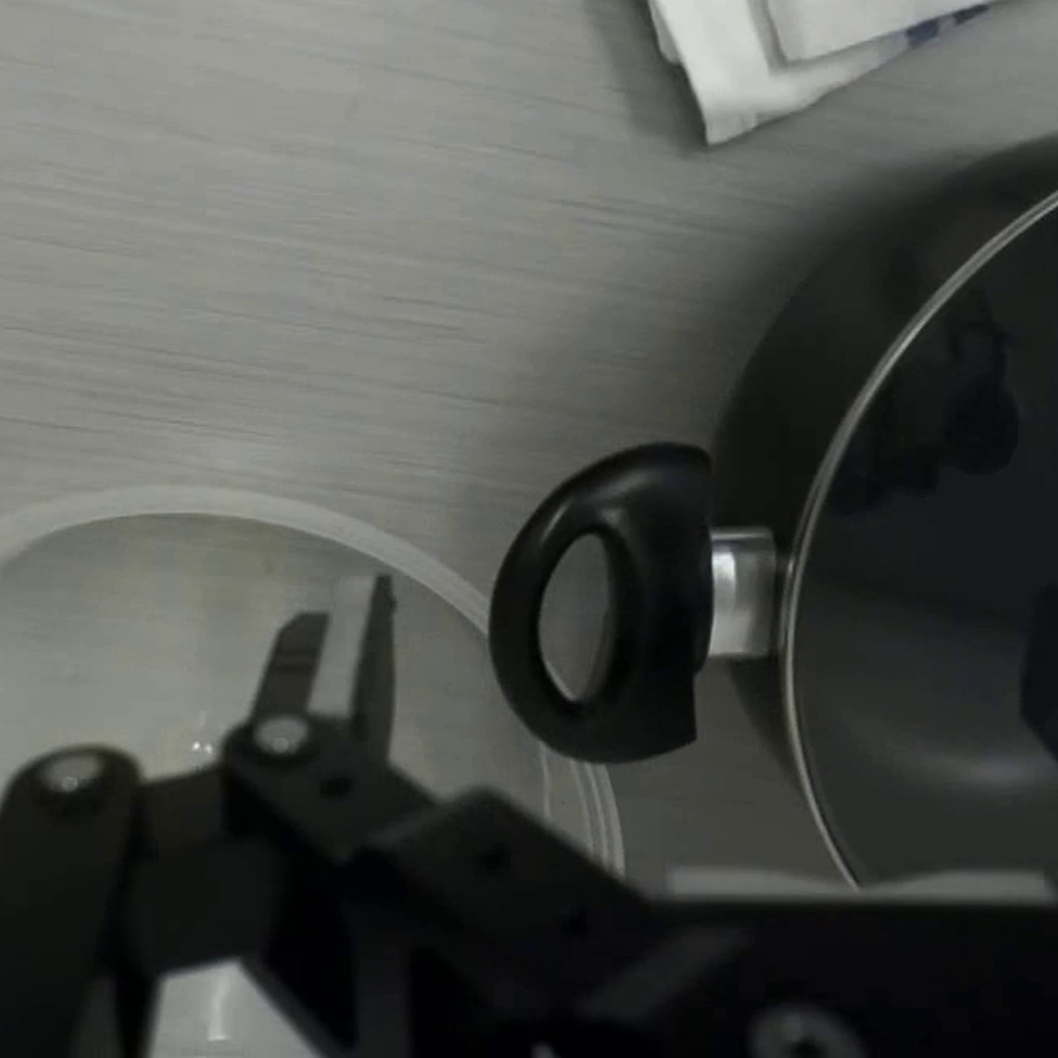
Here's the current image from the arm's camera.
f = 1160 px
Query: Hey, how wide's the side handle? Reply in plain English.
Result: The side handle is approximately 52mm in width.
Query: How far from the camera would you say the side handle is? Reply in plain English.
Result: As far as I can tell, the side handle is 271mm from the camera.
